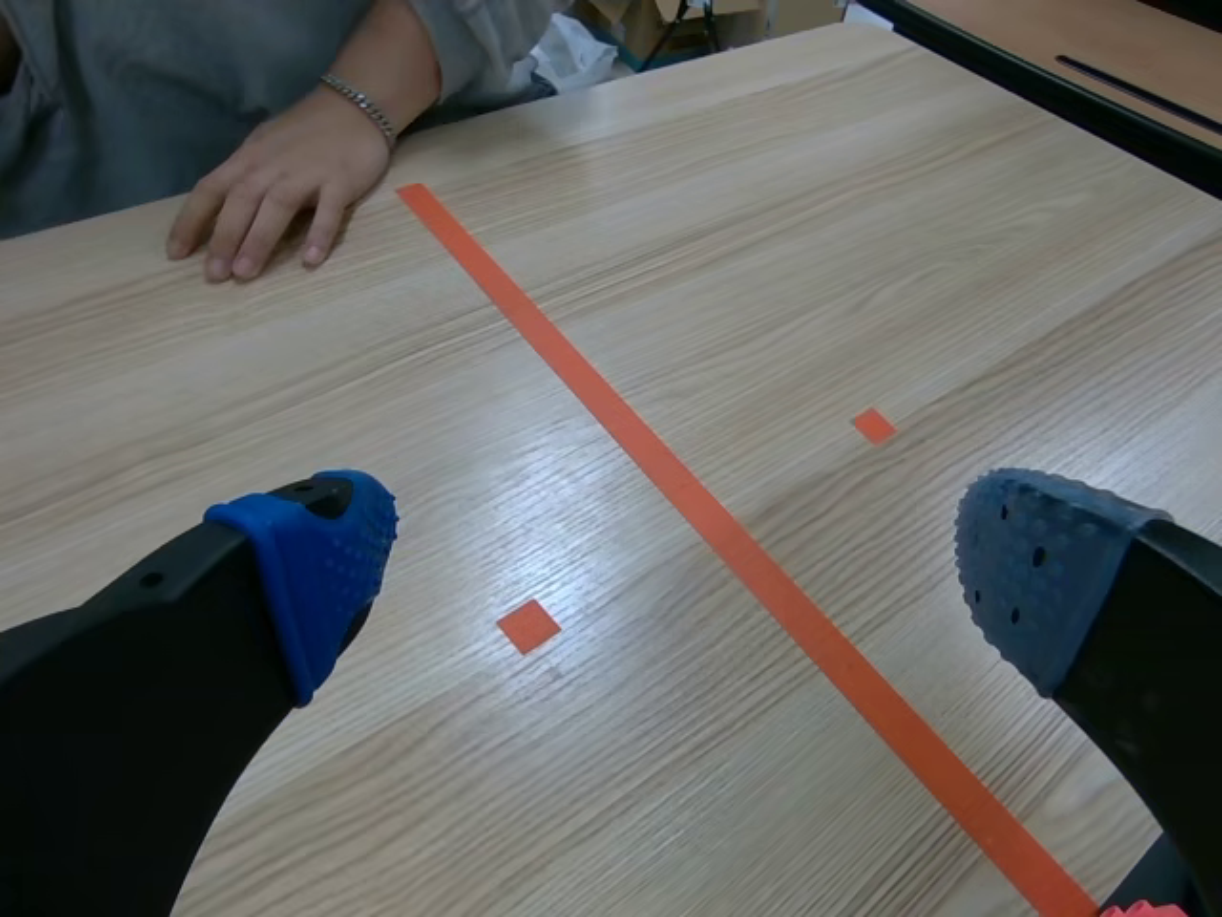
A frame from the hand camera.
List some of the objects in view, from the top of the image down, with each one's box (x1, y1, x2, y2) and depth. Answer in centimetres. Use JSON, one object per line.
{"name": "white plastic bag", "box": [531, 13, 617, 92], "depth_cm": 67.3}
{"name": "orange tape strip", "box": [399, 185, 1098, 917], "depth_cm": 28.0}
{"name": "orange tape square", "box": [853, 409, 897, 445], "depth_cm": 40.7}
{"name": "orange tape square", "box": [496, 600, 561, 655], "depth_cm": 31.9}

